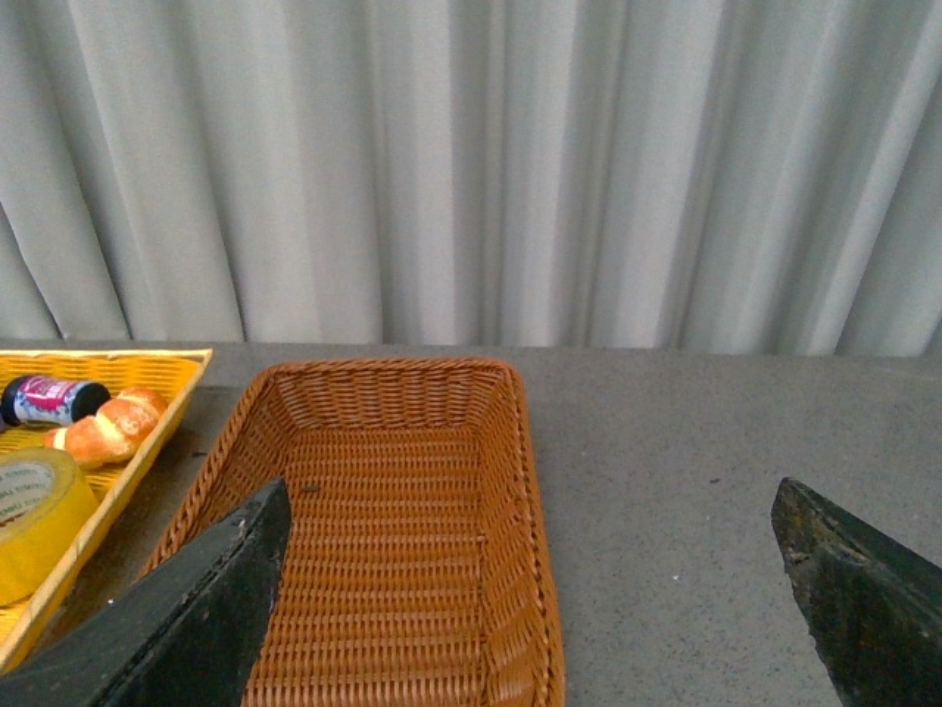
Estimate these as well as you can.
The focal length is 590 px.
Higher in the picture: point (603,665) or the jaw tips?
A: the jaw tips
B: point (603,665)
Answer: A
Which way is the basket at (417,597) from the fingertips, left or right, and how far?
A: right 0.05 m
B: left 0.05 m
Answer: B
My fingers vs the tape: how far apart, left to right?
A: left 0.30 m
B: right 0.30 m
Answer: A
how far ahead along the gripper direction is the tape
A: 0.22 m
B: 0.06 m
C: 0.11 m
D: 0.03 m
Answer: A
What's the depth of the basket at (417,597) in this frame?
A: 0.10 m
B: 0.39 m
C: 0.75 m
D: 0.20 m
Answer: B
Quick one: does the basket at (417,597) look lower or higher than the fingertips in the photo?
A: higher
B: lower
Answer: B
